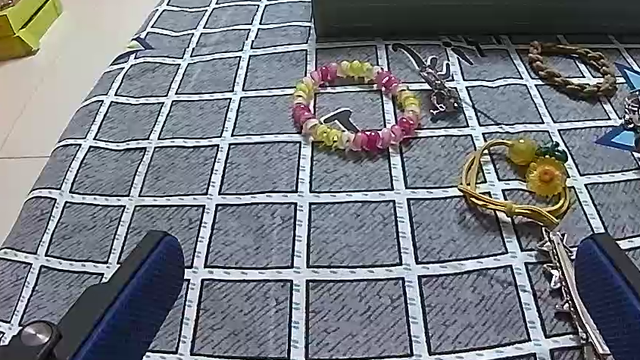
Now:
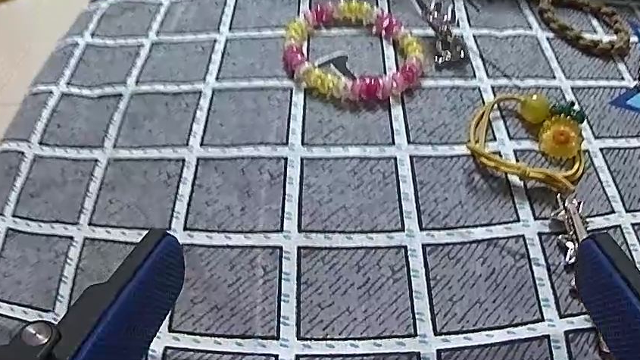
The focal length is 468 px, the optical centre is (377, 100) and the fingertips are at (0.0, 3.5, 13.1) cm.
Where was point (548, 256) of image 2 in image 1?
[534, 283]
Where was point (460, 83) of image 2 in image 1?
[453, 132]
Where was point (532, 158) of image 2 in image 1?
[519, 196]
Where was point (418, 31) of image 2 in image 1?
[415, 86]
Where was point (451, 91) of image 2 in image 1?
[445, 139]
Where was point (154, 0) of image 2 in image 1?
[172, 62]
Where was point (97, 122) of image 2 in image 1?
[123, 173]
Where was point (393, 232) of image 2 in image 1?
[392, 266]
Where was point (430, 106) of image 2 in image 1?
[426, 154]
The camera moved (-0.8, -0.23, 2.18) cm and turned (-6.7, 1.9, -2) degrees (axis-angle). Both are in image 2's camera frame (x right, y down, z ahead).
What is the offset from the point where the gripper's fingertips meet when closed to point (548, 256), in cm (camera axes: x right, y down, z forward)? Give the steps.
Match in image 1: (534, 283)
Lens distortion: noticeable, but triangulation still works here
Corrected for the turn = (534, 283) rotated by (6.7, -1.9, 2) degrees = (506, 226)
Parallax in x = 506 − 548 = -42 px
Pixels from centre = 506 − 377 = 129 px
Depth = (focal length × move right − pixels from centre × move ahead) / parallax = (468 × (-0.8) − 129 × 2.18) / (-42) = (-374.4 − 281.22) / (-42) = -655.62 / (-42) = 15.6 cm
Right of the camera ≈ 6.2 cm
Down from the camera ≈ 5.7 cm
From the fingertips = (right, down, depth) − fingertips = (6.2, 5.7, 15.6) − (0.0, 3.5, 13.1) = (6.2, 2.2, 2.5) cm
Between the fingers? no
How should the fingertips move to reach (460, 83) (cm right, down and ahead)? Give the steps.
Match in image 1: (453, 132)
Lens distortion: small
Corrected for the turn = (453, 132) rotated by (6.7, -1.9, 2) degrees = (437, 80)
Parallax in x = 437 − 460 = -23 px
Pixels from centre = 437 − 377 = 60 px
Depth = (focal length × move right − pixels from centre × move ahead) / parallax = (468 × (-0.8) − 60 × 2.18) / (-23) = (-374.4 − 130.8) / (-23) = -505.2 / (-23) = 22.0 cm
Right of the camera = (x − centre x) × depth / focal length = (460 − 377) × 22.0 / 468 = 3.9 cm
Down from the camera = (y − centre y) × depth / focal length = (83 − 100) × 22.0 / 468 = -0.8 cm
From the fingertips = (right, down, depth) − fingertips = (3.9, -0.8, 22.0) − (0.0, 3.5, 13.1) = (3.9, -4.3, 8.9) cm
Between the fingers? no
